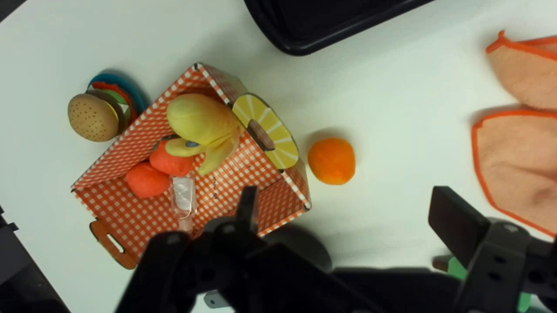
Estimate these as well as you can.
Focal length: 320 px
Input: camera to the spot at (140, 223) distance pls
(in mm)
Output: The depth is 442 mm.
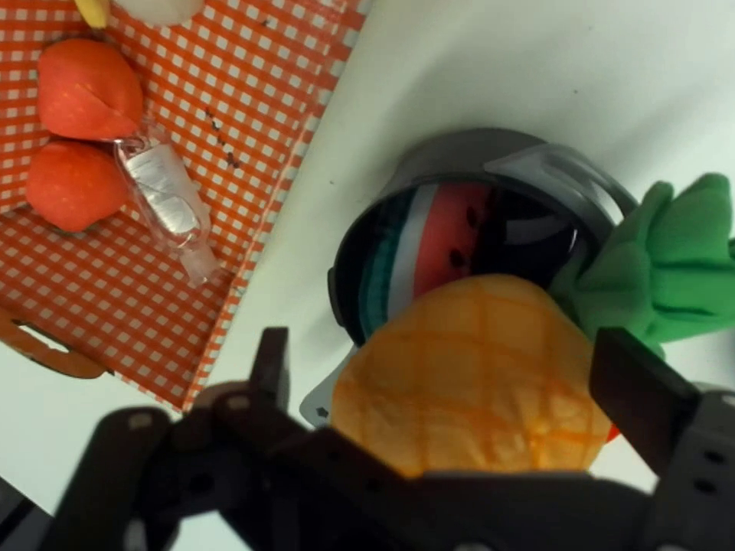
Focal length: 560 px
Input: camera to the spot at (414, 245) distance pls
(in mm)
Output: The depth is 234 mm.
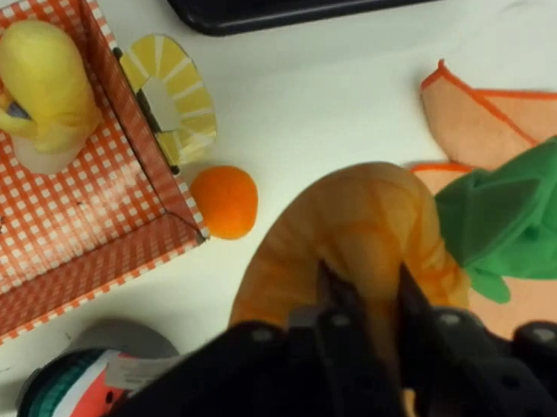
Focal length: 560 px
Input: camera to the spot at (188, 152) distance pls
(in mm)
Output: The depth is 343 mm.
